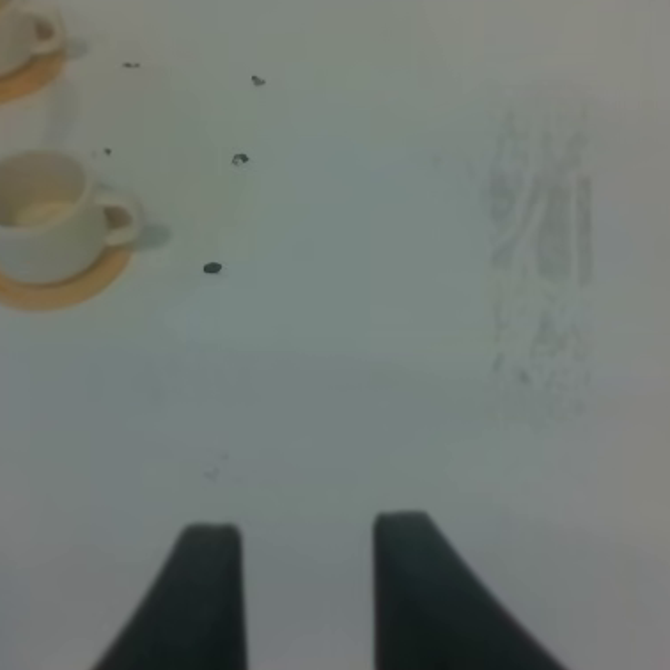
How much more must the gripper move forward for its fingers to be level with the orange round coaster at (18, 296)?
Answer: 34.1cm
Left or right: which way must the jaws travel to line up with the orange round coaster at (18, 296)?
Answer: left
